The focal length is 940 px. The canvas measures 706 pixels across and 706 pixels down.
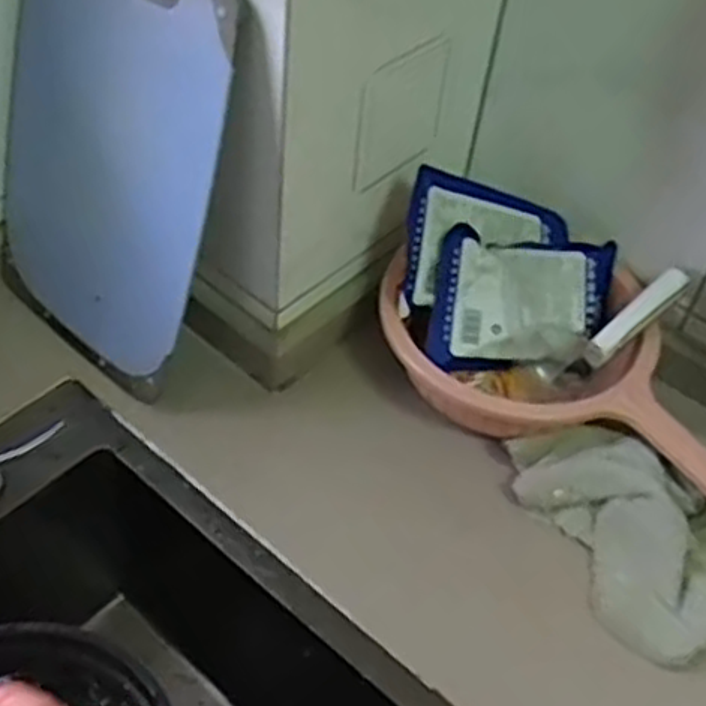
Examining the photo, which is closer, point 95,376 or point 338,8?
point 338,8

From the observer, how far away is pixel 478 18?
28.97 inches

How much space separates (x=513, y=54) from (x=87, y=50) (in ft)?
1.094

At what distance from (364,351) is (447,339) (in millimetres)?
96

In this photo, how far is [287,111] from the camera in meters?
0.616

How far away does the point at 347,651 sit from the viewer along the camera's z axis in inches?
25.37

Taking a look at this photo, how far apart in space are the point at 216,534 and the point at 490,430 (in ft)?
0.734

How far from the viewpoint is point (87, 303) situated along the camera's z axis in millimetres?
761

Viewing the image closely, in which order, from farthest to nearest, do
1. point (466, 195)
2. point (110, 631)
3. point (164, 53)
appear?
point (110, 631) → point (466, 195) → point (164, 53)

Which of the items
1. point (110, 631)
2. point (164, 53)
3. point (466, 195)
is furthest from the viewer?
point (110, 631)

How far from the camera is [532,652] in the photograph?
0.665 m

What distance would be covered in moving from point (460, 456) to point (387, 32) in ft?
1.074

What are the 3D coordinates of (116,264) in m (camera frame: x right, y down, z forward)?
(-0.184, -0.069, 0.728)

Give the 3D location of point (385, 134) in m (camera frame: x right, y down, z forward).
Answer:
(0.025, -0.169, 0.728)

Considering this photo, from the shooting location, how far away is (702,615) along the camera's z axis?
666 millimetres

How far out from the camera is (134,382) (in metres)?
0.748

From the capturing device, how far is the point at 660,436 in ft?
2.262

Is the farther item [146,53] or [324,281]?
[324,281]

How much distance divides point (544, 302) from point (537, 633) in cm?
26.4

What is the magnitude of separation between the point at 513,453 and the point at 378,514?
11.6cm

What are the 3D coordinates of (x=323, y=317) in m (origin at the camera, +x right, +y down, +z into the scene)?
(-0.025, -0.030, 0.788)

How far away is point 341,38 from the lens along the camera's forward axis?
0.646 m

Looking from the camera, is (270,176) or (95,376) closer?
(270,176)
